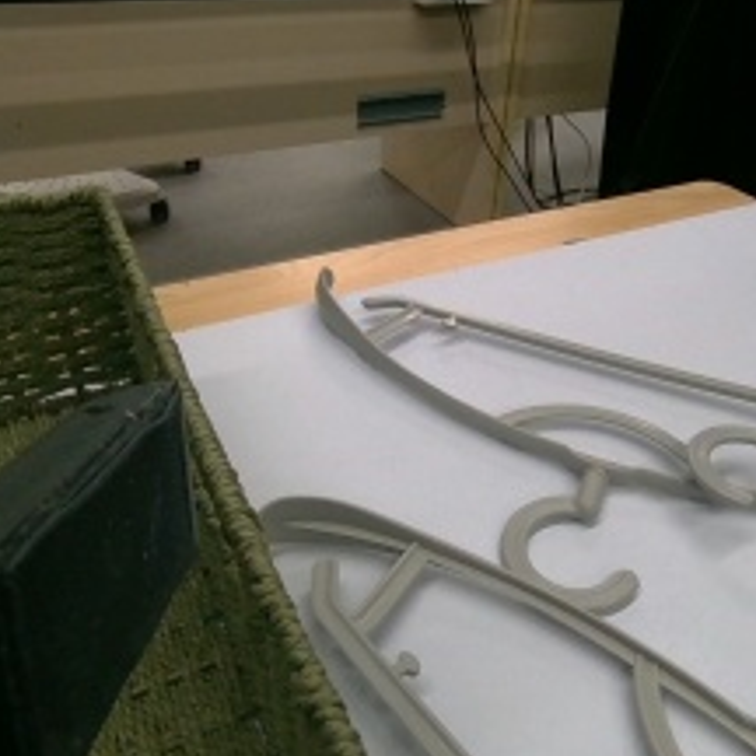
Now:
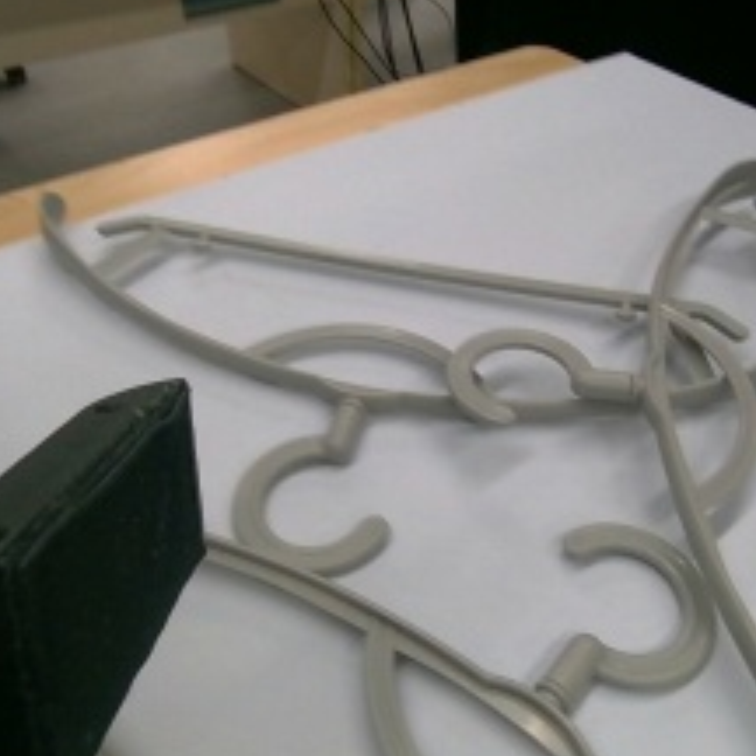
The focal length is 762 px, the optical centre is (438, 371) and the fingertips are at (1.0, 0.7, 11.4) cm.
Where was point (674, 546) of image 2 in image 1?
out of view
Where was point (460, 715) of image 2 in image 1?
[721, 749]
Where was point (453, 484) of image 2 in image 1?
[690, 553]
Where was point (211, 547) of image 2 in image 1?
[490, 577]
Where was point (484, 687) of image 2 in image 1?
[742, 727]
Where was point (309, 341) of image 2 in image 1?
[550, 416]
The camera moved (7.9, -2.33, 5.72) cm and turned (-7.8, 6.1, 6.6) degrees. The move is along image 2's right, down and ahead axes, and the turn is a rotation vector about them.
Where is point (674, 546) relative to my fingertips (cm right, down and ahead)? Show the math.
Same point in image 1: out of view, so can't triangulate
Estimated depth ~ 29.5 cm
Right of the camera = (x - centre x) * depth / focal length = (674 - 438) * 29.5 / 762 = 9.1 cm
Down from the camera = (y - centre y) * depth / focal length = (546 - 371) * 29.5 / 762 = 6.8 cm
Offset = (right, down, depth) - fingertips = (9.1, 6.8, 29.5) - (1.0, 0.7, 11.4) = (8.1, 6.1, 18.1) cm
Between the fingers? no
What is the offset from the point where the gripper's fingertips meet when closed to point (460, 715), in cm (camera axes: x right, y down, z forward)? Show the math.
Same point in image 1: (721, 749)
Lens distortion: small
Without the rotation = (721, 749) rotated by (7.8, -6.1, -6.6) degrees = (652, 590)
Parallax in x = 652 - 460 = 192 px
Pixels from centre = 652 - 438 = 214 px
Depth = (focal length * move right - pixels from centre * move ahead) / parallax = (762 * 7.9 - 214 * 5.72) / 192 = (6019.8 - 1224.08) / 192 = 4795.72 / 192 = 25.0 cm
Right of the camera = (x - centre x) * depth / focal length = (460 - 438) * 25.0 / 762 = 0.7 cm
Down from the camera = (y - centre y) * depth / focal length = (715 - 371) * 25.0 / 762 = 11.3 cm
Offset = (right, down, depth) - fingertips = (0.7, 11.3, 25.0) - (1.0, 0.7, 11.4) = (-0.3, 10.6, 13.6) cm
Between the fingers? no
